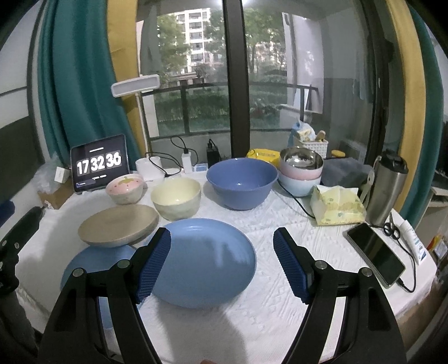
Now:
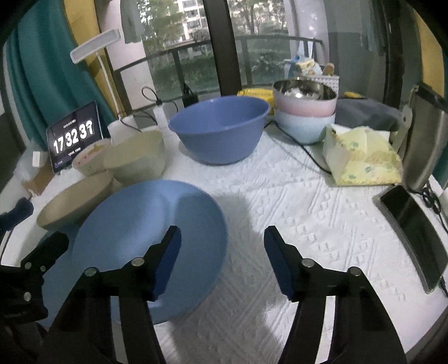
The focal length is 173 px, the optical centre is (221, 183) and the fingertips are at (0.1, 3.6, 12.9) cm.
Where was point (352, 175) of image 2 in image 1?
[328, 219]
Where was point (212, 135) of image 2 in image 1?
[240, 192]
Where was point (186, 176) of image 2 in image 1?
[216, 216]
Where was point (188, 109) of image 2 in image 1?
[217, 165]
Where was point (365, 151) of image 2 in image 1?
[338, 203]
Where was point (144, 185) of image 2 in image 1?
[190, 221]
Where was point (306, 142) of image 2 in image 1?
[299, 195]
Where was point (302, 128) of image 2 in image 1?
[296, 186]
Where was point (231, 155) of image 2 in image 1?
[249, 204]
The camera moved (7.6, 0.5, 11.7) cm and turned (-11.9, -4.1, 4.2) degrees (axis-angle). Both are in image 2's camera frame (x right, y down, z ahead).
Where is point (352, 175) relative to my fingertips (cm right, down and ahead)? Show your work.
Match in image 1: (328, 219)
Lens distortion: too large to triangulate
Depth by eye ~ 17.4 cm
Right of the camera ~ 16.7 cm
Down from the camera ~ -0.9 cm
Offset = (right, down, depth) - fingertips = (16.7, -0.9, 17.4) - (0.1, 3.6, 12.9) = (16.6, -4.5, 4.5) cm
Is that point where the fingertips would close? no
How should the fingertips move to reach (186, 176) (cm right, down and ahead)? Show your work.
Match in image 1: (216, 216)
Lens distortion: small
Corrected for the turn = (216, 216) rotated by (11.9, 4.1, -4.2) degrees = (229, 180)
Shift in x = 229 - 186 = 43 px
Pixels from centre = 229 - 221 = 8 px
Depth = (focal length * move right - pixels from centre * move ahead) / shift = (173 * 7.6 - 8 * 11.7) / 43 = (1314.8 - 93.6) / 43 = 1221.2 / 43 = 28.4 cm
Right of the camera ~ -5.9 cm
Down from the camera ~ -1.2 cm
Offset = (right, down, depth) - fingertips = (-5.9, -1.2, 28.4) - (0.1, 3.6, 12.9) = (-6.0, -4.8, 15.5) cm
Is that point where the fingertips would close? no
